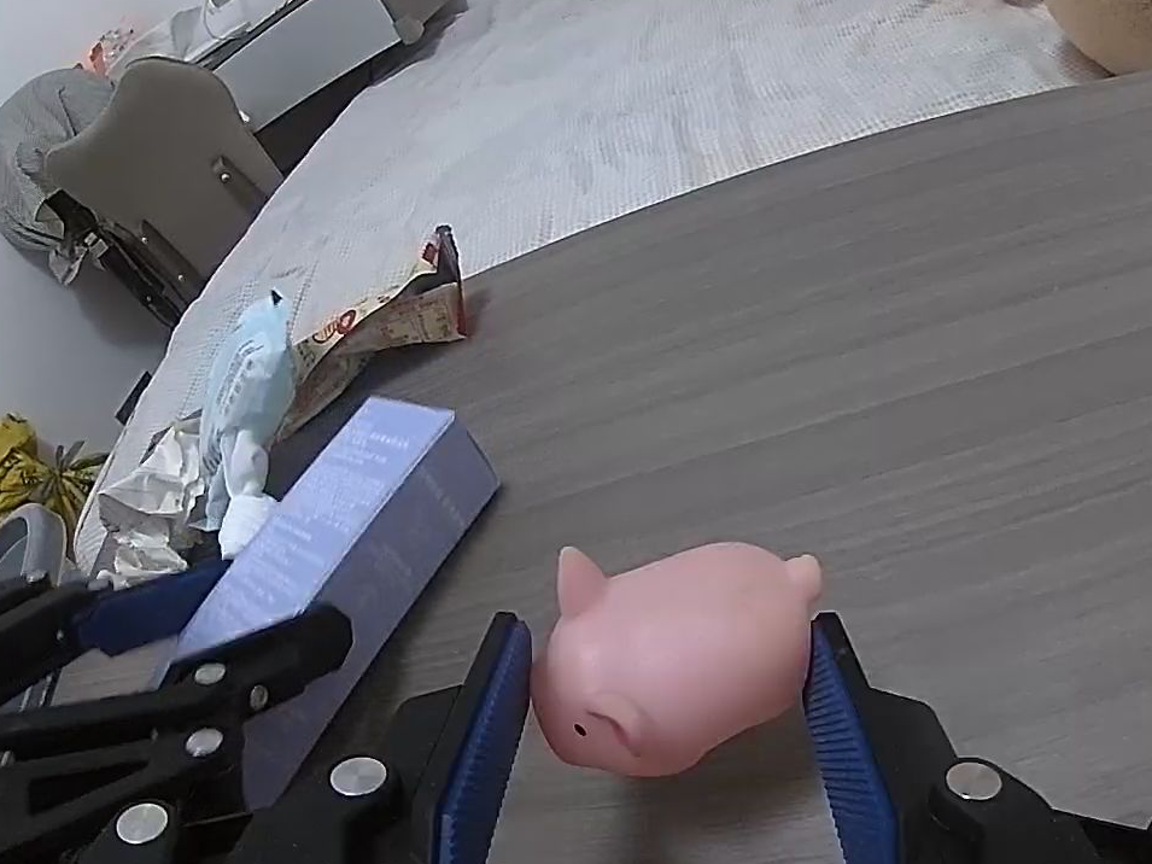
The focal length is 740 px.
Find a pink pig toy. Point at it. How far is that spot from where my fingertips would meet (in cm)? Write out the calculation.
Where the fingertips would meet: pixel (669, 672), depth: about 12.9 cm
Pink pig toy: pixel (679, 677), depth: about 10.6 cm
Forward = object depth - fingertip depth = 10.6 - 12.9 = -2.3 cm
Right of the fingertips: about 0.1 cm
Down from the fingertips: about -0.6 cm
Distance = sqrt(forward^2 + right^2 + down^2) = sqrt((-2.3)^2 + 0.1^2 + (-0.6)^2) = 2.4 cm
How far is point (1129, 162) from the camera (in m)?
0.212
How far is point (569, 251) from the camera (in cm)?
30.7
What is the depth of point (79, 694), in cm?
26.6
